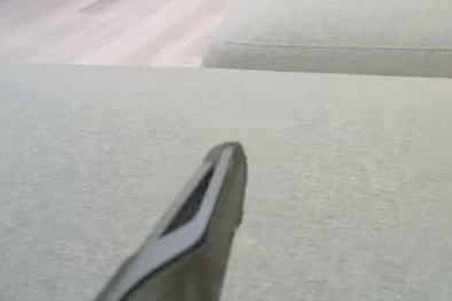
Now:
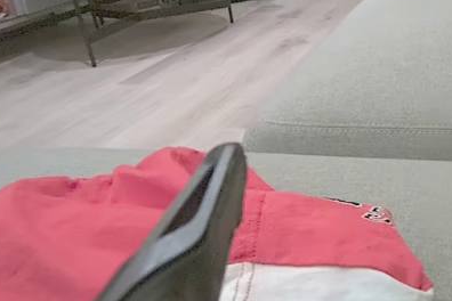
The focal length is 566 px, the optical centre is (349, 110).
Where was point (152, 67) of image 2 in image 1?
out of view
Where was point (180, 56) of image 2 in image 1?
out of view
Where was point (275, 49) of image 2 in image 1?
out of view
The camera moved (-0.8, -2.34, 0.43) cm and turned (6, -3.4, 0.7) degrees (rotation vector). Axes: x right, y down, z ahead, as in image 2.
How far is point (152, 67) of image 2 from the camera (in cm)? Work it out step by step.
In image 1: out of view, so can't triangulate
Estimated depth: about 209.3 cm
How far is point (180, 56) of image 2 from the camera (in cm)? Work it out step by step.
In image 1: out of view, so can't triangulate
Estimated depth: about 220.6 cm
